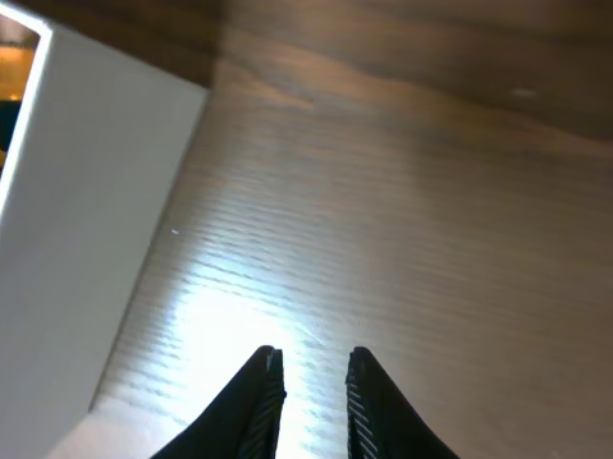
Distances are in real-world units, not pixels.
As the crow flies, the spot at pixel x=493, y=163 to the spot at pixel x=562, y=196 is 1.3 in.
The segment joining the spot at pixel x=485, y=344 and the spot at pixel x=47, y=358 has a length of 7.4 in.
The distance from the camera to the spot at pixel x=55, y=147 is 4.4 in.
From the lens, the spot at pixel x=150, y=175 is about 6.8 in away.
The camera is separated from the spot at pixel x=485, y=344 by 7.6 in.
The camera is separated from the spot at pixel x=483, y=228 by 7.2 in.
